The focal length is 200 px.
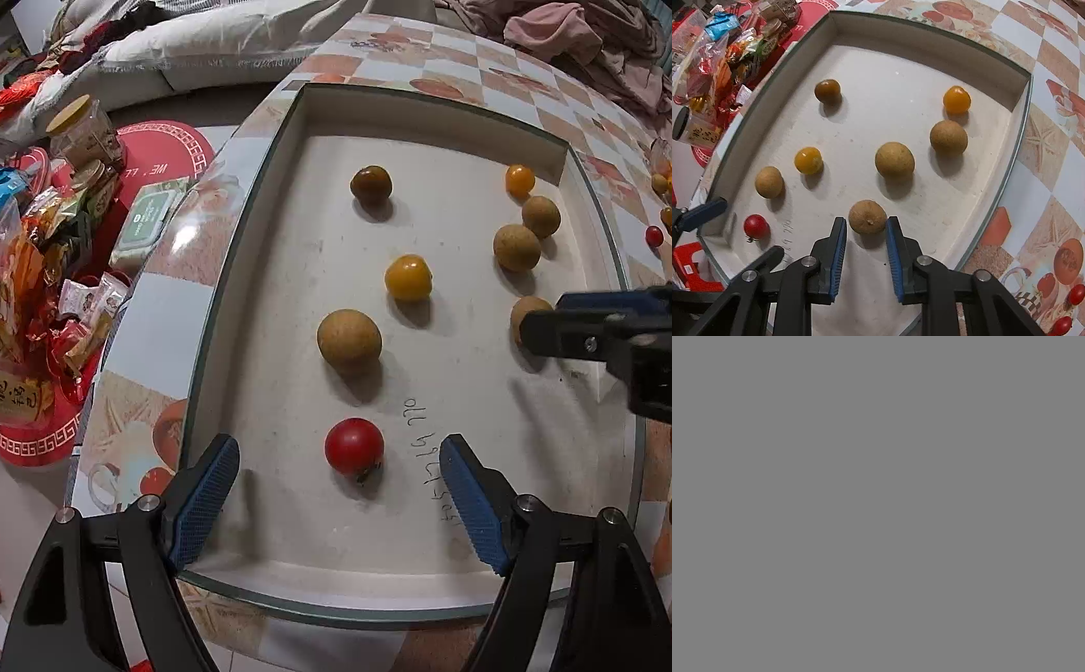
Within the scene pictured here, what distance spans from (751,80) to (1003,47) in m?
0.530

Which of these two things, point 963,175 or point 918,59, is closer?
point 963,175

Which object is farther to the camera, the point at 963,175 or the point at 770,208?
the point at 770,208

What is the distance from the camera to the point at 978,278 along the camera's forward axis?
63 millimetres

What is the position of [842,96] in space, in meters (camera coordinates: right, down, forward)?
(-0.032, -0.065, 0.168)

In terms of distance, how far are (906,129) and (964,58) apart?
0.281ft

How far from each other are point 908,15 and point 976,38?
0.275 ft

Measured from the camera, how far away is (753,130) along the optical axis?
0.165m

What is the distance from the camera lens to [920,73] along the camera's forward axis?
160 mm

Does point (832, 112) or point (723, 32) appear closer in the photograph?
point (832, 112)

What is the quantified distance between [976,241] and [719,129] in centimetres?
63.0

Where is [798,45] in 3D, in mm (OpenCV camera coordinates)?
(-77, -123, 158)

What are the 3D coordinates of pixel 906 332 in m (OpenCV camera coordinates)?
(0.020, 0.105, 0.094)

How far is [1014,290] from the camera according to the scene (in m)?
0.111

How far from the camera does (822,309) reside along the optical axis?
132 mm

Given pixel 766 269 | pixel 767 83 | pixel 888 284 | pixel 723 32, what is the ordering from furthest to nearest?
pixel 723 32 → pixel 767 83 → pixel 888 284 → pixel 766 269

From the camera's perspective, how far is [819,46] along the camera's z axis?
7.14 inches

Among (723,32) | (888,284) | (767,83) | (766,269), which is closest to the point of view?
(766,269)

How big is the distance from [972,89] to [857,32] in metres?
0.133

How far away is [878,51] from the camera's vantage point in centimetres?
17.4

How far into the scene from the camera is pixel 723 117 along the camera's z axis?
1.357 ft

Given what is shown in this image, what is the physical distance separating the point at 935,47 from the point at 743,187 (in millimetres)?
233

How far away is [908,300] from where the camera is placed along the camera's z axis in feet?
0.207
